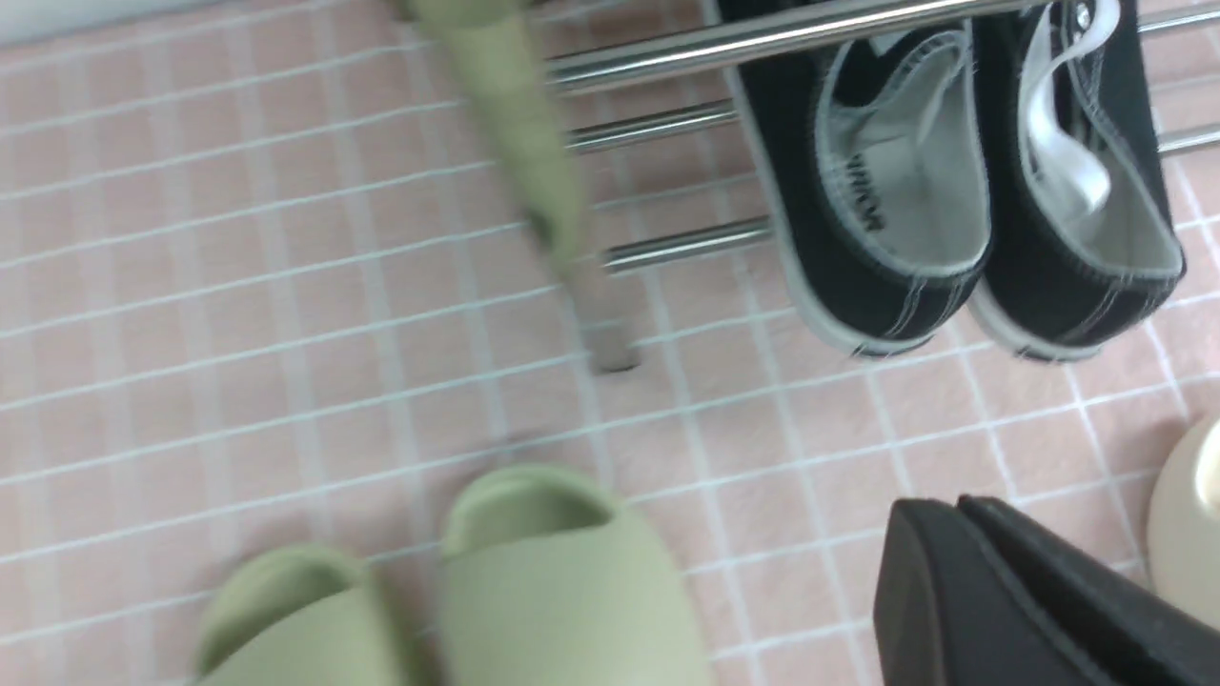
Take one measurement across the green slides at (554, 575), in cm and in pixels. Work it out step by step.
Actual size ≈ 11.0 cm
Edge pixels: (442, 575), (681, 575)
Size in pixels = 681 − 442 = 239 px
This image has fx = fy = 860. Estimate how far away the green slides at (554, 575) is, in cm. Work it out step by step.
Depth = focal length × actual size / size in pixels = 860 × 11.0 / 239 = 39.6 cm
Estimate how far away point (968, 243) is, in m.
0.315
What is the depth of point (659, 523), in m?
0.430
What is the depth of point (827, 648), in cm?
41.1
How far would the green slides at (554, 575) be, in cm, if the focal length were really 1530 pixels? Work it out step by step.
Depth = focal length × actual size / size in pixels = 1530 × 11.0 / 239 = 70.4 cm
